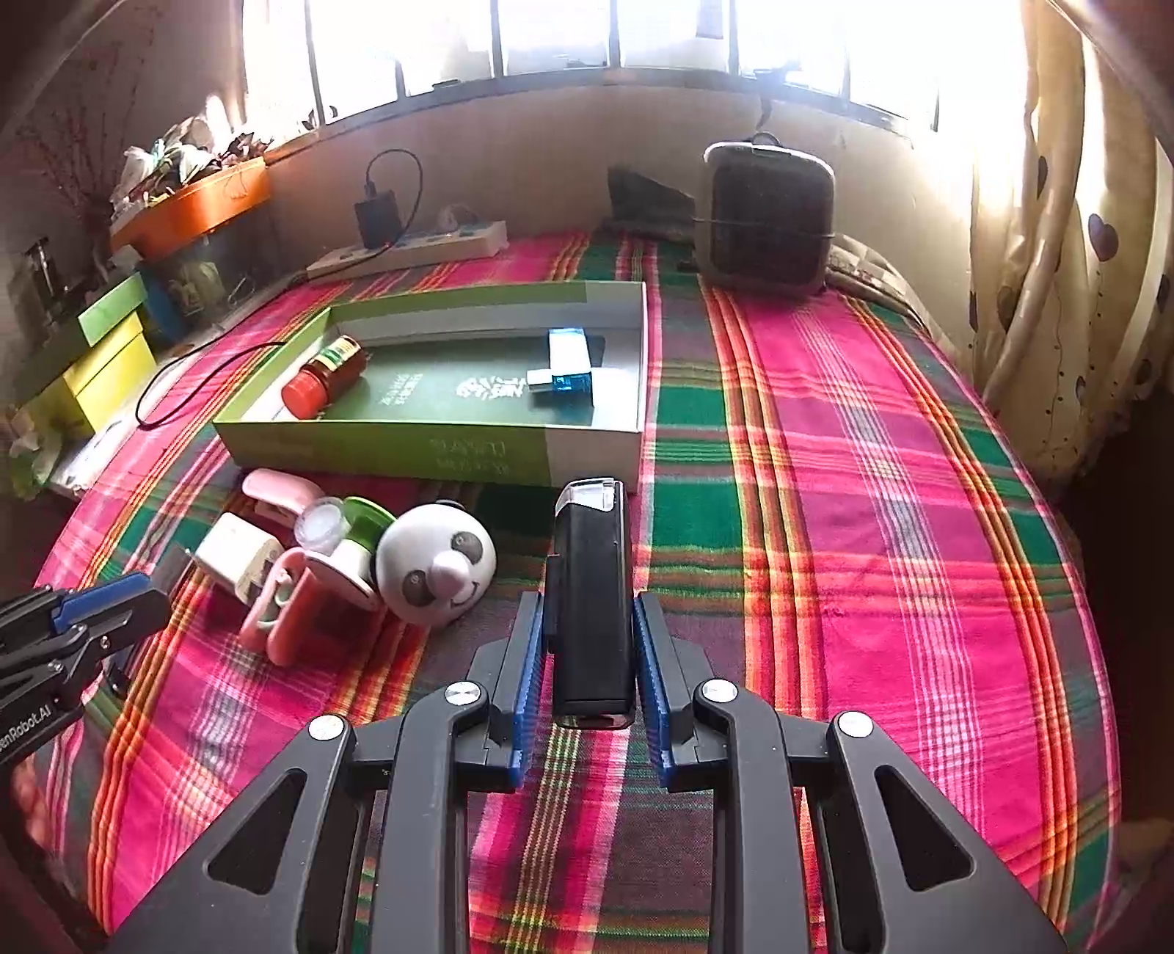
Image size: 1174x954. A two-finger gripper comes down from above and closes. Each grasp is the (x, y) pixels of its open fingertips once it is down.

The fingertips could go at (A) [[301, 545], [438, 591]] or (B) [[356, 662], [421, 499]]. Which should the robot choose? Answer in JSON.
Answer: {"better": "B", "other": "too_narrow"}

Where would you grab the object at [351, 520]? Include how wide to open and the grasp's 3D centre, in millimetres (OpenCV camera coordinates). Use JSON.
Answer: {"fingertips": [[320, 648], [399, 497]], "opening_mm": 75, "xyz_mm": [-88, 29, 162]}

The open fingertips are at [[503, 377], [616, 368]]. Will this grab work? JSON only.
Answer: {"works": true}

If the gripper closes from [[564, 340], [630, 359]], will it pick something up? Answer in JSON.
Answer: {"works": false, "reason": "slips"}

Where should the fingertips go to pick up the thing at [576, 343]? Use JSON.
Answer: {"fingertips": [[511, 378], [608, 366]]}

